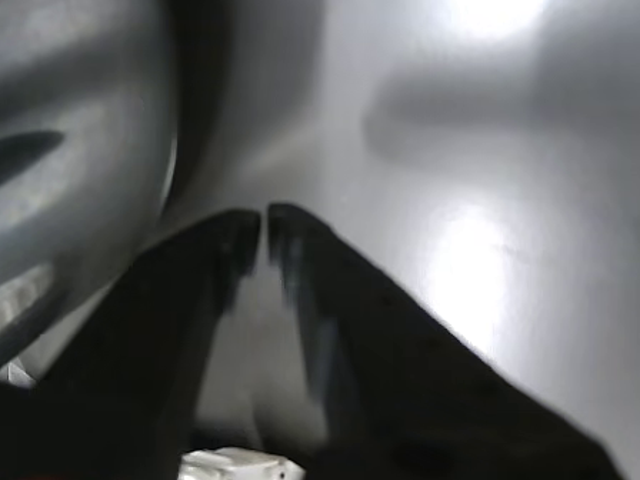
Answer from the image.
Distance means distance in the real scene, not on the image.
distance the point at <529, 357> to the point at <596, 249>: 3.8 cm
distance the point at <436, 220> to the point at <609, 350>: 5.4 cm
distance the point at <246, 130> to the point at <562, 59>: 8.8 cm
